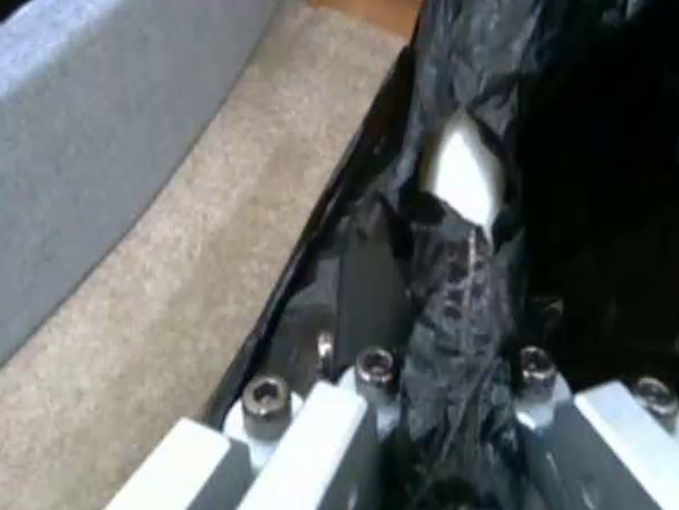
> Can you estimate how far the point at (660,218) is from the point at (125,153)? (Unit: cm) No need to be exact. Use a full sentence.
The distance separating the point at (125,153) and the point at (660,218) is roughly 45 cm.
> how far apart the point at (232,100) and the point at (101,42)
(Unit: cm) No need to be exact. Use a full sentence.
From the point at (232,100) to the point at (101,42) it is 21 cm.
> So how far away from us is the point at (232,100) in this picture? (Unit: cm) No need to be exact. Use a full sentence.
The distance from the camera to the point at (232,100) is 66 cm.
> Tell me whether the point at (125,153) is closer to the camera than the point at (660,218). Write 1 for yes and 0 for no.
0
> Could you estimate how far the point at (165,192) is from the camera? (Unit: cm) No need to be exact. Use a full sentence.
The distance from the camera to the point at (165,192) comes out to 59 cm.
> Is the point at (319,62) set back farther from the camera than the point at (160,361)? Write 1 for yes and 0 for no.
1
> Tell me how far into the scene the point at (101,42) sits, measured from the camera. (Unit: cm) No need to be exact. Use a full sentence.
The estimated depth of the point at (101,42) from the camera is 46 cm.
